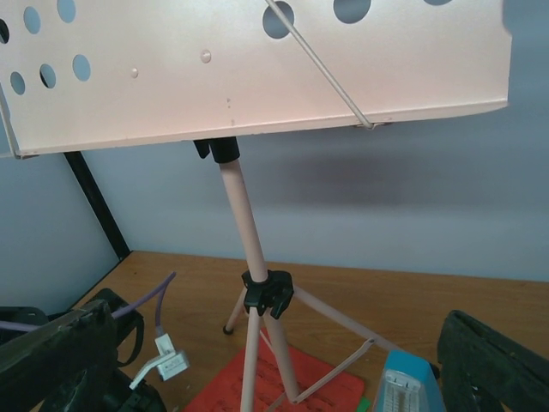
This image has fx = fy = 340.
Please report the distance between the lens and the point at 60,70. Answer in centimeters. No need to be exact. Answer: I'd say 28 cm.
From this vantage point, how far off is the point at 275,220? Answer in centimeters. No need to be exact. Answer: Estimated at 77 cm.
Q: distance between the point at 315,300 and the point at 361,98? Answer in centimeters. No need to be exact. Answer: About 28 cm, straight-line.
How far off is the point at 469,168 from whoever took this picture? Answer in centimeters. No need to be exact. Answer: It's 57 cm away.
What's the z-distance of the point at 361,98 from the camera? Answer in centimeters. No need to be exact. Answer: Roughly 19 cm.
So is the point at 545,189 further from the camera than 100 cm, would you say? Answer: No.
